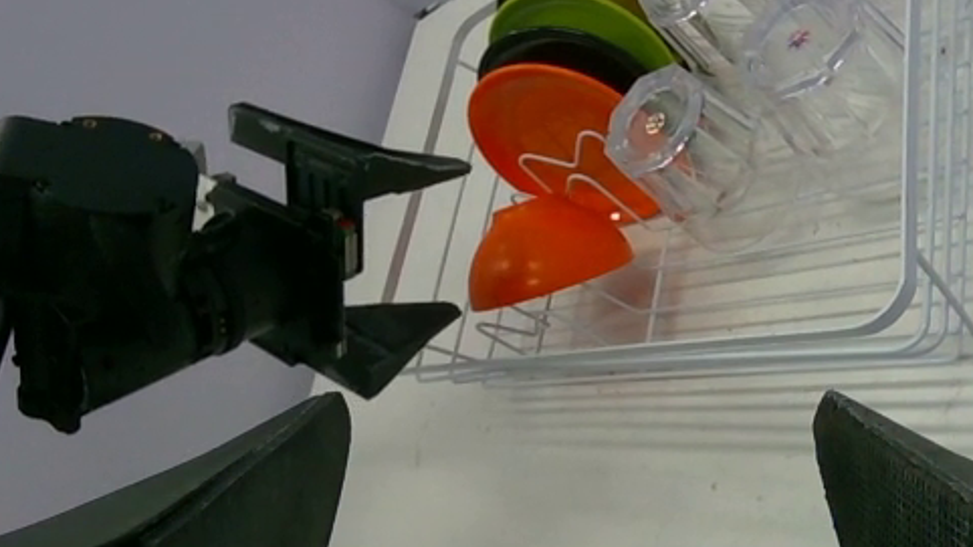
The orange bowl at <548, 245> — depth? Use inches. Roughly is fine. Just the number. 19
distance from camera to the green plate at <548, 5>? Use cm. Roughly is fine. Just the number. 50
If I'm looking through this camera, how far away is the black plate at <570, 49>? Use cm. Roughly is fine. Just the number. 49
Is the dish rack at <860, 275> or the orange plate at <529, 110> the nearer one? dish rack
